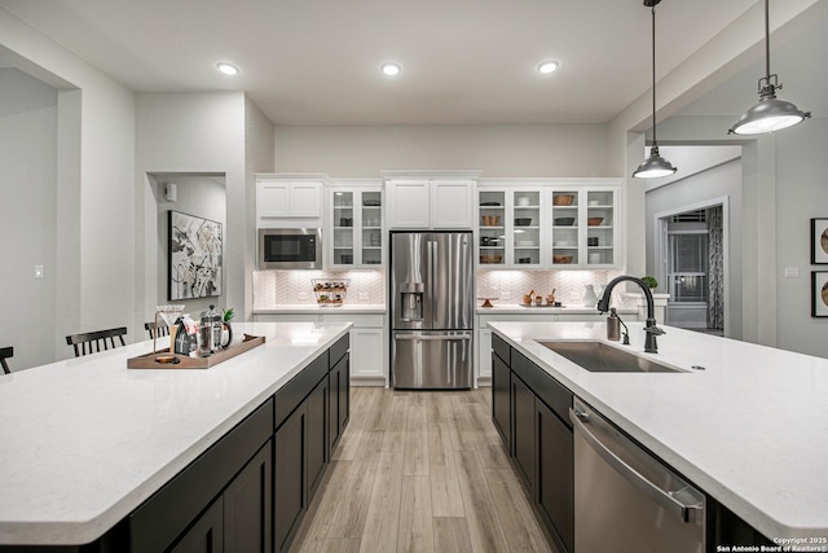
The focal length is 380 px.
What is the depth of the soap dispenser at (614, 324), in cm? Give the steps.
Edges: (614, 307), (614, 341)
Actual size ≈ 18.5 cm
Apparent size = 341 − 307 = 34 px
Depth = focal length × actual size ÷ apparent size = 380 × 18.5 ÷ 34 = 206.8 cm
